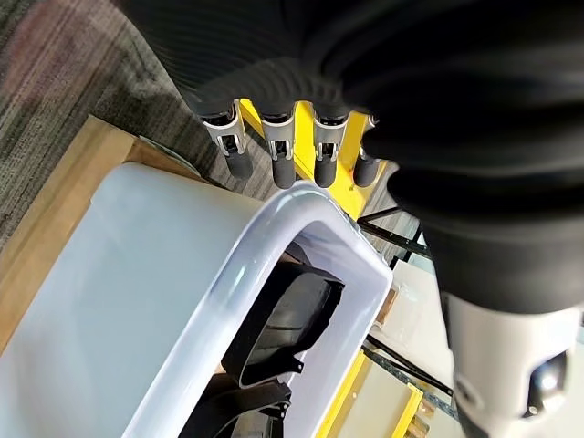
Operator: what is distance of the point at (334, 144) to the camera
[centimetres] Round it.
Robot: ~15 centimetres
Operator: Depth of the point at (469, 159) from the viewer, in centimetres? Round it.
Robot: ~5 centimetres
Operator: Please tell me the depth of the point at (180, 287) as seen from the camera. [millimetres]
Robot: ~214 millimetres
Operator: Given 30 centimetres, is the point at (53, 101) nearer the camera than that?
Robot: Nope
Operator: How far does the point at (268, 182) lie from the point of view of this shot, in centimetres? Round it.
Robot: ~83 centimetres
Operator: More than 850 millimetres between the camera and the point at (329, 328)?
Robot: Nope
